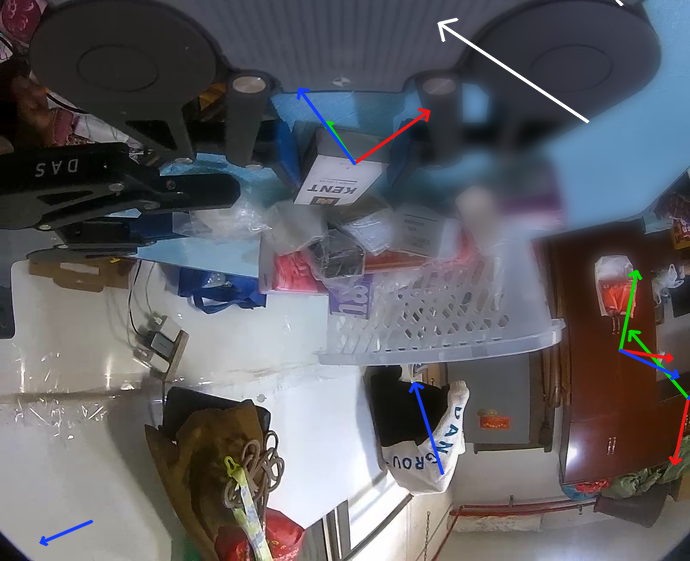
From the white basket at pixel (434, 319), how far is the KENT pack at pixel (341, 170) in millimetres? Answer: 205
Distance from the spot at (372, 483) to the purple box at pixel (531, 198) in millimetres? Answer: 1677
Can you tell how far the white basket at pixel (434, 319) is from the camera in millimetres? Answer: 298
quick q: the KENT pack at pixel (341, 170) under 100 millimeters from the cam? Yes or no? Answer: no
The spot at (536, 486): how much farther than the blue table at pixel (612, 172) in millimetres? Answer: 1915
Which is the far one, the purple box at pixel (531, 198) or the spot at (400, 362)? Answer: spot at (400, 362)
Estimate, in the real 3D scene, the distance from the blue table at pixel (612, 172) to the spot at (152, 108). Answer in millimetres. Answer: 297
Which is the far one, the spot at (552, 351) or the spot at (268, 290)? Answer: spot at (552, 351)
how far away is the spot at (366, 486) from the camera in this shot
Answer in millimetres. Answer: 1297
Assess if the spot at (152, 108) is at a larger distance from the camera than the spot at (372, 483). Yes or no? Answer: no
